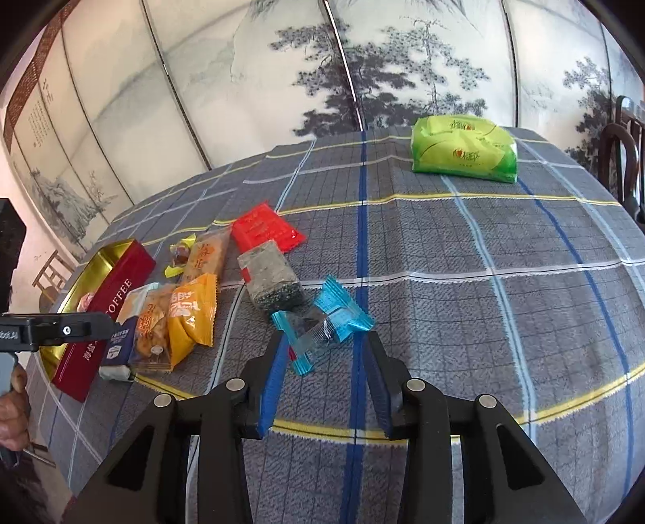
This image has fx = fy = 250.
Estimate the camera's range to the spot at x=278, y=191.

33.2 cm

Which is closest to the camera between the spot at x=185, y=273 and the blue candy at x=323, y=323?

the blue candy at x=323, y=323

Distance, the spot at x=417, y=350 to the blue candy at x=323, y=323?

5.9 cm

